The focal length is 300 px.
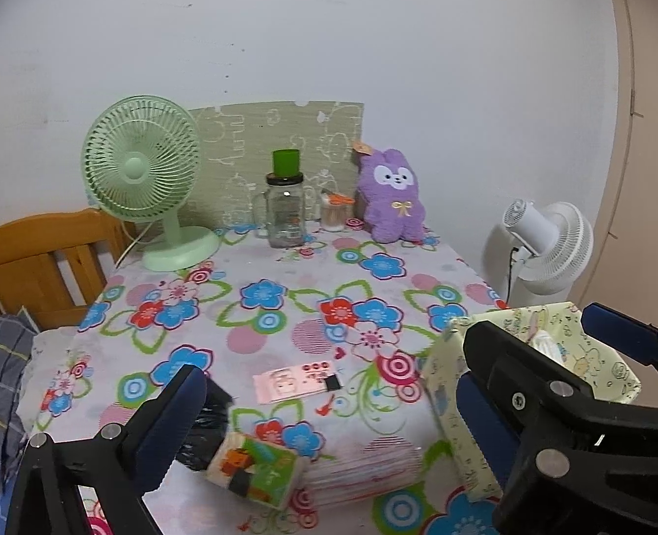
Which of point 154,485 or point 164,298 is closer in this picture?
point 154,485

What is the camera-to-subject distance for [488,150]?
71.0cm

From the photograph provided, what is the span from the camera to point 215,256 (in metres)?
0.558

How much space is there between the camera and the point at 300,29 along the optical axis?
49.4 cm

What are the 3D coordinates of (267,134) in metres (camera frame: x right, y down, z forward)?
(-0.134, -0.290, 0.603)

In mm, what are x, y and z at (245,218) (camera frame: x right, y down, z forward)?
(-196, -115, 687)

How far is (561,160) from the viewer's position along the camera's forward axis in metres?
0.758

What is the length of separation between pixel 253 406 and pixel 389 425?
5.53 inches

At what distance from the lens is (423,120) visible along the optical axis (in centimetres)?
64.6

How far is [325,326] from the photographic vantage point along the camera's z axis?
39.5 cm

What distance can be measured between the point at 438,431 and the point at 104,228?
0.757m

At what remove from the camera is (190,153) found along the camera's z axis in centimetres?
40.7

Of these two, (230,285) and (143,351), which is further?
(230,285)

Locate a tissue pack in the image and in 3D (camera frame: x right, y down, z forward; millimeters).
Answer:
[258,471], at (-59, 168, 204)

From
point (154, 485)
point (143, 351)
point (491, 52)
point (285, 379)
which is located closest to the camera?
point (154, 485)

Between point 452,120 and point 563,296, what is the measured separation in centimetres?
99.2

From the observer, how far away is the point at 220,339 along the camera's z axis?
1.205 feet

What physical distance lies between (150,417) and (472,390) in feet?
0.327
